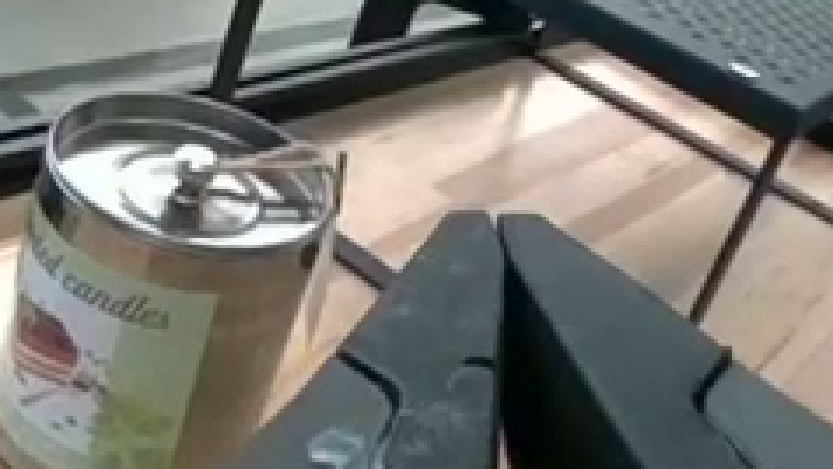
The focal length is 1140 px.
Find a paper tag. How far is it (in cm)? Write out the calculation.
Pixel: (113, 330)
Endpoints: (12, 333), (194, 384)
Span in pixels = √((194 - 12)² + (384 - 333)²) = 189 px
True span ≈ 4.9 cm
Distance = focal length · true span / span in pixels = 1140 · 4.9 / 189 = 29.6 cm
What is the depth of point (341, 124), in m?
0.55
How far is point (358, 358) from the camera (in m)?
0.07
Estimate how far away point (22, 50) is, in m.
2.35
